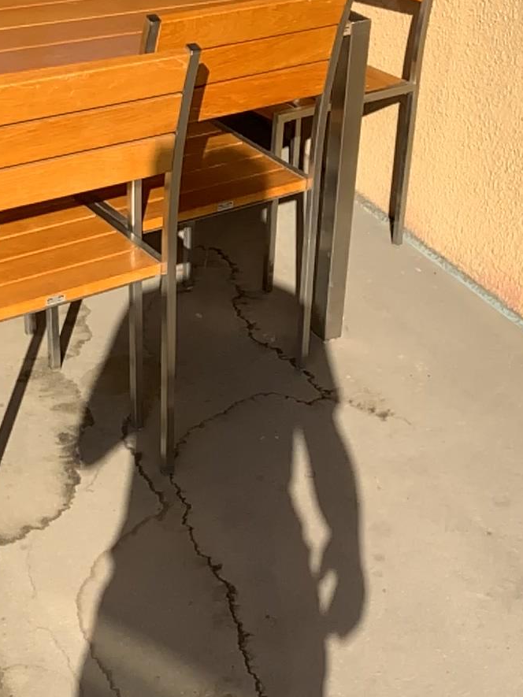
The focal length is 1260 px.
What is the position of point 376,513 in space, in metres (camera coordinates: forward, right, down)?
(2.39, 0.22, 0.31)

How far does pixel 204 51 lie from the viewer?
218cm

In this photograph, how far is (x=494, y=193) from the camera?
3057mm

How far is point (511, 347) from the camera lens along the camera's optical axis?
2.93 m

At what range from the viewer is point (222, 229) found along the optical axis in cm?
329

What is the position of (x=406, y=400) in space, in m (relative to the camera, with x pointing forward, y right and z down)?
(2.72, 0.31, 0.11)

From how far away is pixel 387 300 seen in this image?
10.2 feet

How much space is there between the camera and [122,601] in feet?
7.01

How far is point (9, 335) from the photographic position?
2.83 metres

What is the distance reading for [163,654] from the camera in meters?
2.03

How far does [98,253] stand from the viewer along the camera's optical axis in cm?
225

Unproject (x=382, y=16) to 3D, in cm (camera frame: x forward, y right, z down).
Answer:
(329, 31, -86)
